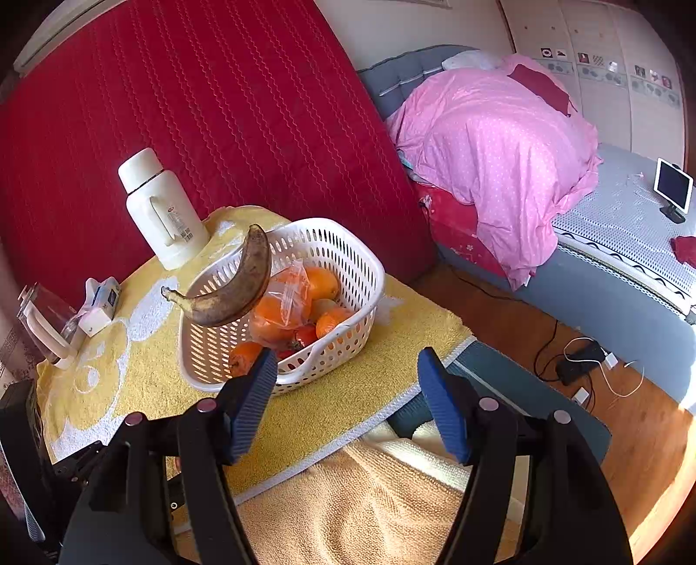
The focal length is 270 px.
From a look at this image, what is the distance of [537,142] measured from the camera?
61.9 cm

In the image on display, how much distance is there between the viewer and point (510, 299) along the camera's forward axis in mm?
997

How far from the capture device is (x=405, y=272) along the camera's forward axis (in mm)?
1215

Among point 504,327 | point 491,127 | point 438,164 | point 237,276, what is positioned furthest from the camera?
point 438,164

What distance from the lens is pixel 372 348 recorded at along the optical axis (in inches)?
8.70

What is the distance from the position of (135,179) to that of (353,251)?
17.53 inches

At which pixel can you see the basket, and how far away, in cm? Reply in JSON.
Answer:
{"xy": [348, 261], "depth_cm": 24.2}

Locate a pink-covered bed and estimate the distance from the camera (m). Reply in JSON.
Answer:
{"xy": [500, 144], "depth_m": 0.704}

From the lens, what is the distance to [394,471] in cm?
11.5

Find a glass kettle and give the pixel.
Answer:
[44,322]

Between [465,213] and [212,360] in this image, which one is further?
[465,213]

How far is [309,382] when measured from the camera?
0.674ft

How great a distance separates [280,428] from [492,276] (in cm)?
108.1

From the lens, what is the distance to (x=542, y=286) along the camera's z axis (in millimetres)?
822

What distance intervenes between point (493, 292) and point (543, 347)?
1.144 ft

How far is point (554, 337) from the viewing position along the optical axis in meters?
0.794

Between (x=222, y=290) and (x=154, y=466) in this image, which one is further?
(x=222, y=290)

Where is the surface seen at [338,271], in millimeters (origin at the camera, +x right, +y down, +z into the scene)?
(-6, -14, 266)

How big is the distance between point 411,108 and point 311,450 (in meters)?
1.461

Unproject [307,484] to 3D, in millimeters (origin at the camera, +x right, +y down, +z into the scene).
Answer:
(-24, 129, 137)
